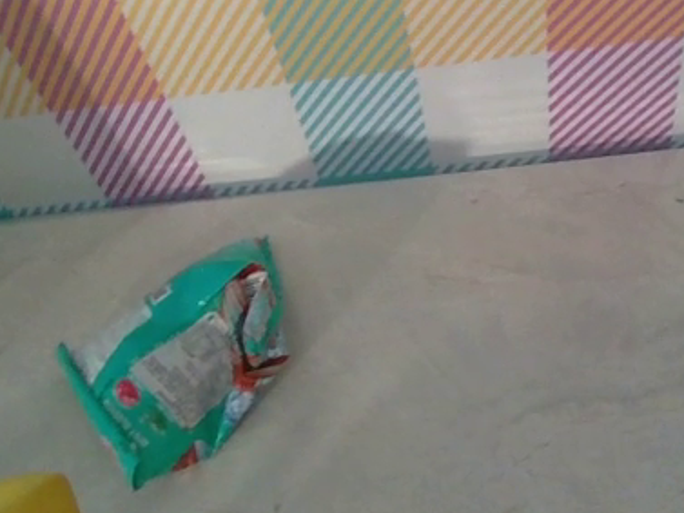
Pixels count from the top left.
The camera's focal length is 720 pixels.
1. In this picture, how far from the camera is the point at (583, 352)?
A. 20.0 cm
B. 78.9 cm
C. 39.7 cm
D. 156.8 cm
C
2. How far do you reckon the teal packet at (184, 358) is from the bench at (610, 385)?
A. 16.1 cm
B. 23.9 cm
B
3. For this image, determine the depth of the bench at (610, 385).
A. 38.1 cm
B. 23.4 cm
A
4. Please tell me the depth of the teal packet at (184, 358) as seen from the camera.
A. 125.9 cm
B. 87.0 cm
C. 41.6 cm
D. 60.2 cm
C
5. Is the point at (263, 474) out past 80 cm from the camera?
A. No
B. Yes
A
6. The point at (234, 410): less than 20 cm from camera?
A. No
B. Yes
A
